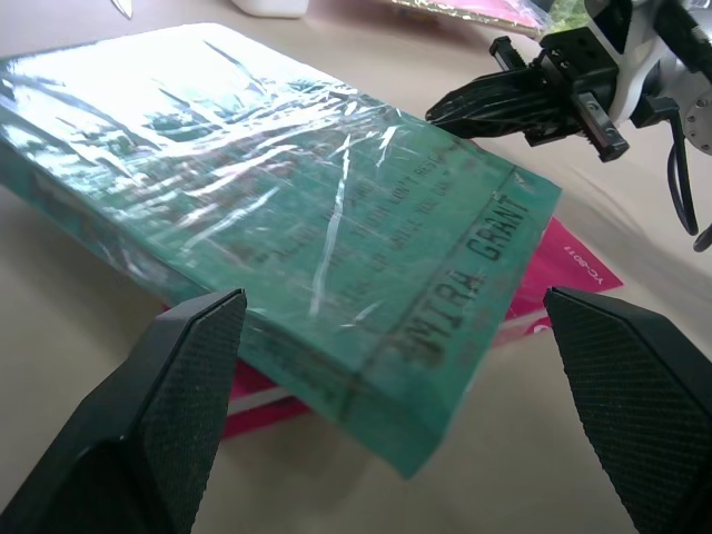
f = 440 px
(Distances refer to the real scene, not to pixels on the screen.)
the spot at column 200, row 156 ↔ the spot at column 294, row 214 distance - 1.8 inches
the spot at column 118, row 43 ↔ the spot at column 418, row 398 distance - 8.6 inches
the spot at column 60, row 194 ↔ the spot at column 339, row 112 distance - 5.1 inches
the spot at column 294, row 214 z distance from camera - 6.1 inches
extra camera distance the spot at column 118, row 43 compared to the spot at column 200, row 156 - 1.7 inches
